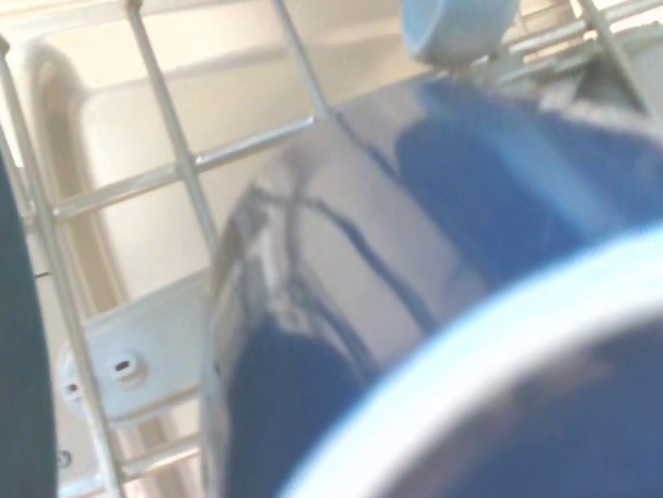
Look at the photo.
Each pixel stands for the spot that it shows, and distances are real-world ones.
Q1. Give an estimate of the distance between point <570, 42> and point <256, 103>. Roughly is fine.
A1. Approximately 28 centimetres.

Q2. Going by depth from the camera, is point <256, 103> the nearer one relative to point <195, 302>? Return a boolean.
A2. False

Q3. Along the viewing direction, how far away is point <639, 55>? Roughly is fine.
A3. Approximately 19 centimetres.

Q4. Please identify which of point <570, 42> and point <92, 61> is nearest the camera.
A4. Point <570, 42>.

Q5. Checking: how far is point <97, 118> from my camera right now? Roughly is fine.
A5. Approximately 45 centimetres.

